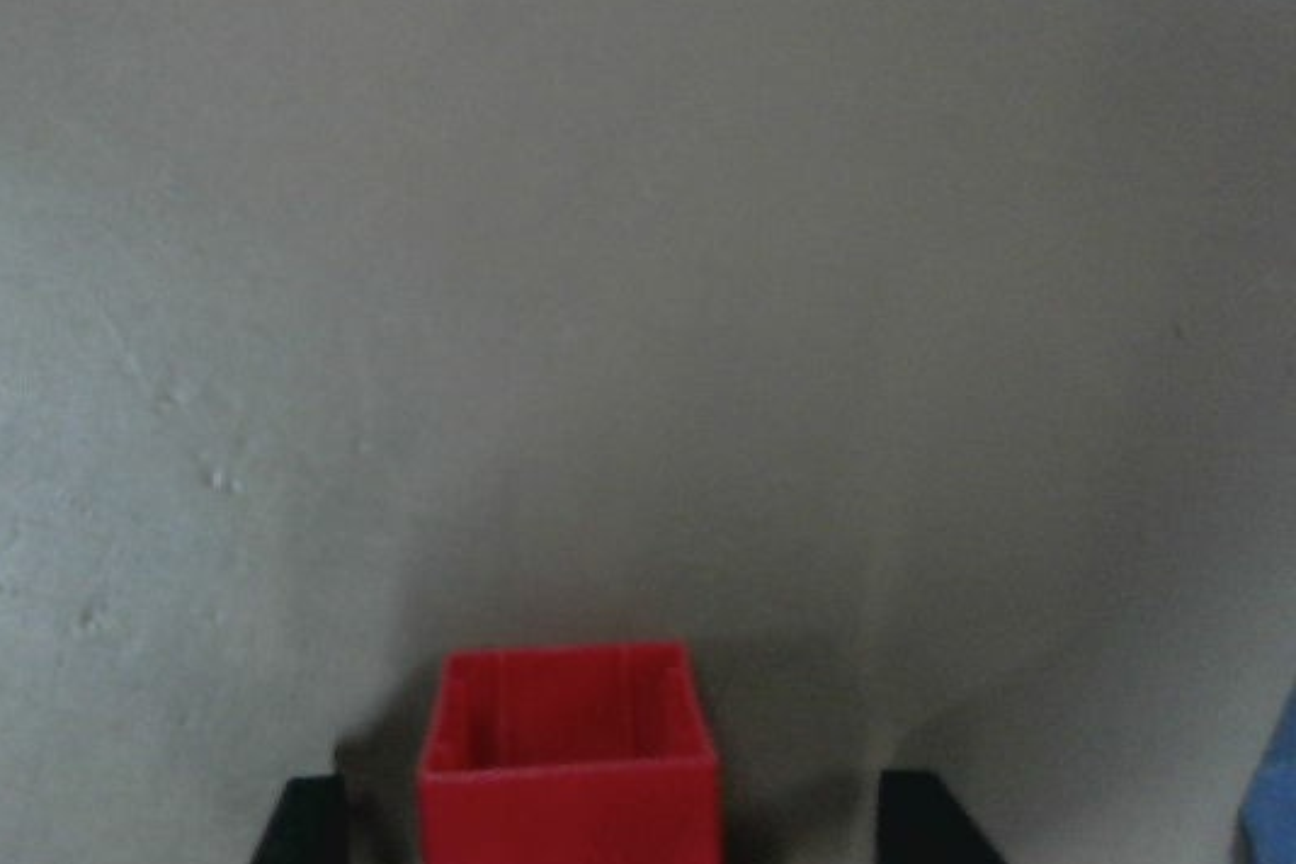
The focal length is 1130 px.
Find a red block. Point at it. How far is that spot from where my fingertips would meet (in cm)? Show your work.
Where the fingertips would meet: at (607, 821), depth: about 16.0 cm
Red block: at (576, 833), depth: about 11.8 cm
Ahead = object depth - fingertip depth = 11.8 - 16.0 = -4.2 cm
Right of the fingertips: about -0.6 cm
Down from the fingertips: about -1.4 cm
Distance = sqrt(ahead^2 + right^2 + down^2) = sqrt((-4.2)^2 + (-0.6)^2 + (-1.4)^2) = 4.5 cm
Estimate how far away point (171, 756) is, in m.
0.151
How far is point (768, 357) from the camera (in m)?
0.138
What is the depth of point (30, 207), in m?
0.137
